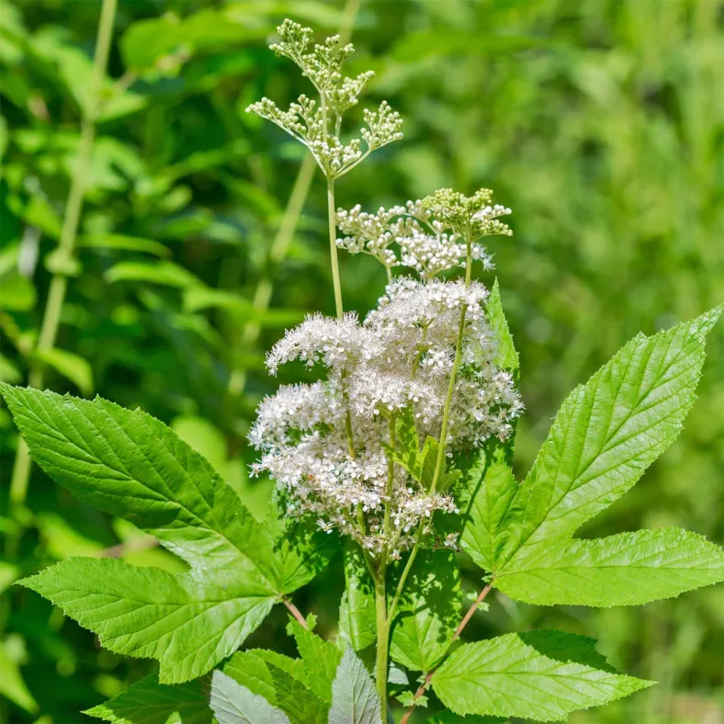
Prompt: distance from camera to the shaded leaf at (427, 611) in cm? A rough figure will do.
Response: 35 centimeters

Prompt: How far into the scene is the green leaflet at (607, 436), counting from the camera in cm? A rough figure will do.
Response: 34 centimeters

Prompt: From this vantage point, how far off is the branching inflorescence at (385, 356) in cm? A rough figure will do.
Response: 33 centimeters

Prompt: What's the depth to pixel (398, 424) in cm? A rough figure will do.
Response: 32 centimeters

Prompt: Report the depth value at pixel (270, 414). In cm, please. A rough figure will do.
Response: 33 centimeters

